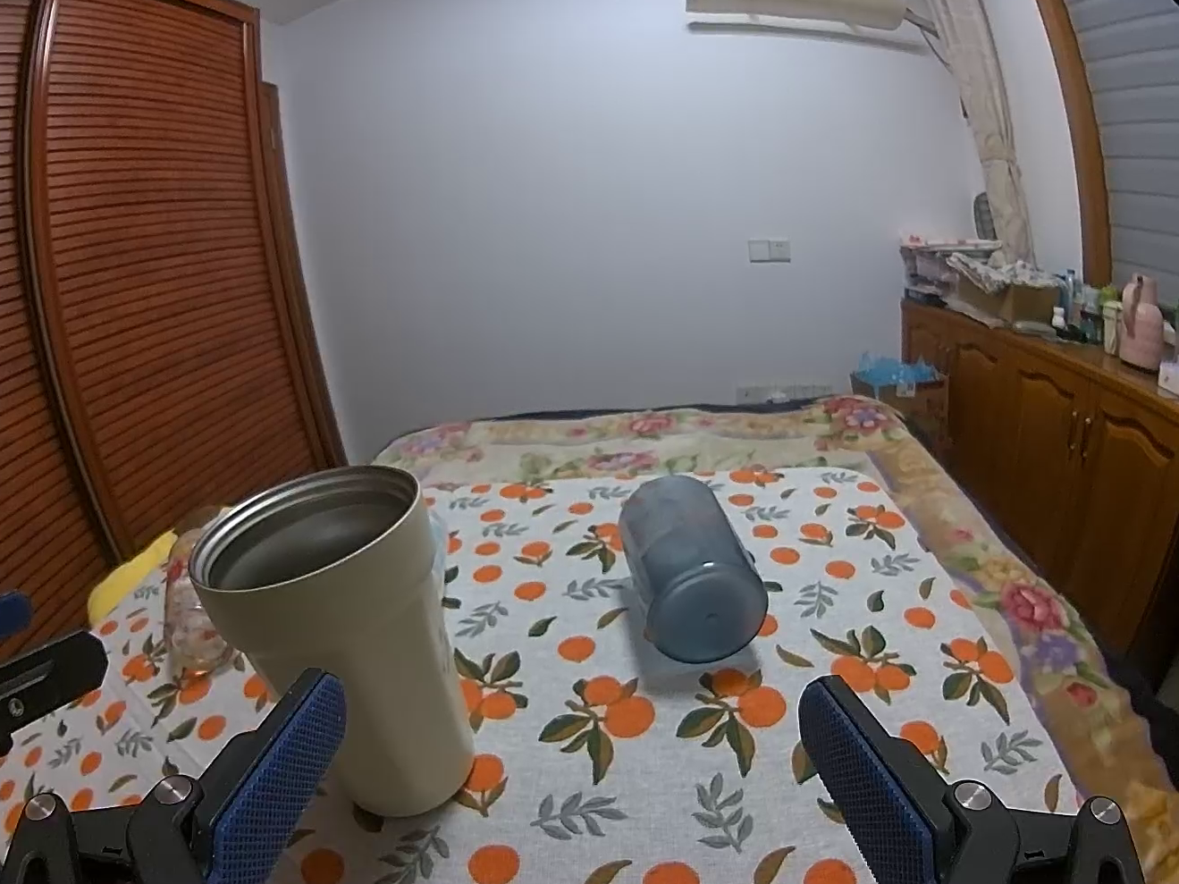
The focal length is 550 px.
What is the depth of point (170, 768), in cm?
22.8
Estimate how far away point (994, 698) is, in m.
0.211
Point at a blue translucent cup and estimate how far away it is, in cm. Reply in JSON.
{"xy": [691, 568], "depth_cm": 26.1}
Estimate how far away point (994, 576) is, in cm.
65.9
